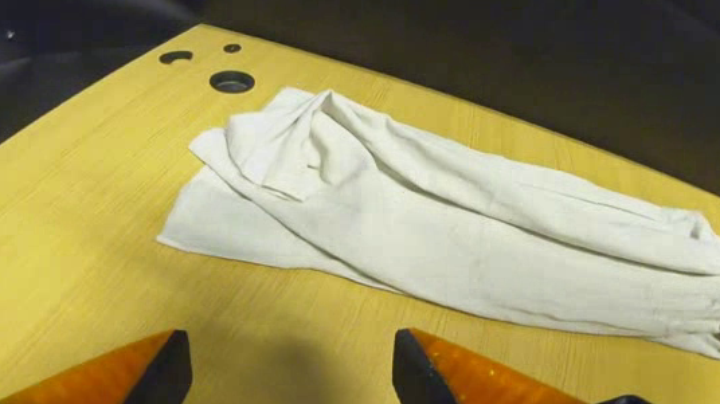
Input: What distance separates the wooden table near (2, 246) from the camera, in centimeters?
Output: 24.4 centimeters.
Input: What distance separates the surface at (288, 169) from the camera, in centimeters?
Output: 34.8 centimeters.
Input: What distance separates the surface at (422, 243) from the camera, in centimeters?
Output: 34.2 centimeters.
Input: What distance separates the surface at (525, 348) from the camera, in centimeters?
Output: 30.0 centimeters.
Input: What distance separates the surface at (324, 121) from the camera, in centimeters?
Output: 36.9 centimeters.
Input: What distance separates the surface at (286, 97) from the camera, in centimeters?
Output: 46.0 centimeters.
